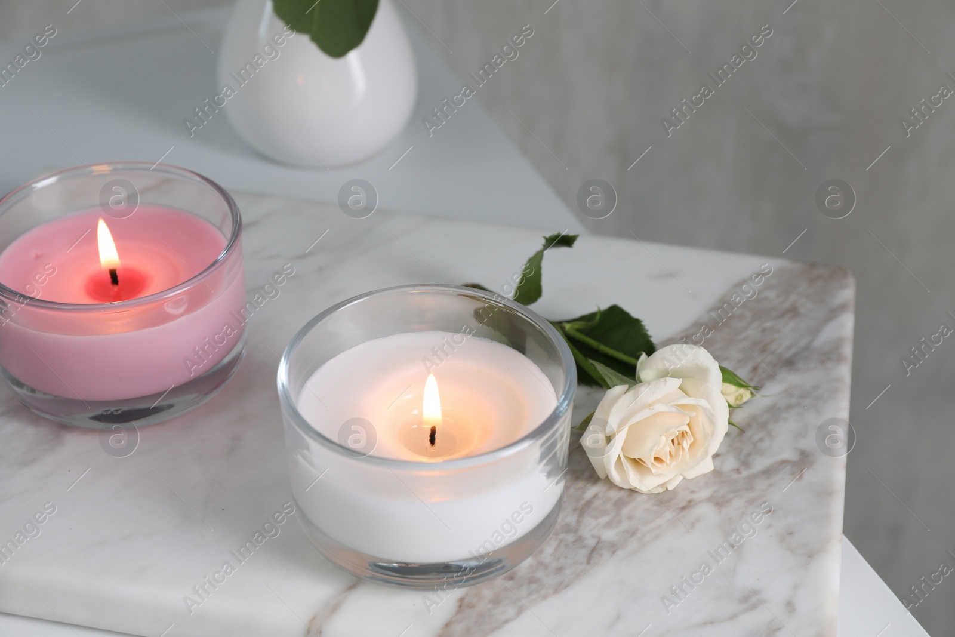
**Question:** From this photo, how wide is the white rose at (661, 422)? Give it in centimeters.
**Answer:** 5.3 centimeters.

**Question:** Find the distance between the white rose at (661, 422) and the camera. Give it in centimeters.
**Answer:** 45.3 centimeters.

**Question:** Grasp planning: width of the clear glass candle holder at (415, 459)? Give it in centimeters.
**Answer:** 9.3 centimeters.

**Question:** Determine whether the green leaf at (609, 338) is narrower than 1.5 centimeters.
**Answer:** No.

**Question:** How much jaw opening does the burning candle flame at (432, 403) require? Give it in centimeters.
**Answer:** 0.5 centimeters.

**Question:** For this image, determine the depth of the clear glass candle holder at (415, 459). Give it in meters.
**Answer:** 0.429 meters.

